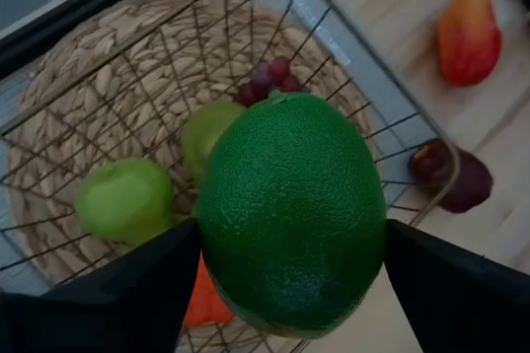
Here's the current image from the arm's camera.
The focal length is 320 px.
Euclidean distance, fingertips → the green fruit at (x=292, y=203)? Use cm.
About 2.6 cm from the green fruit at (x=292, y=203).

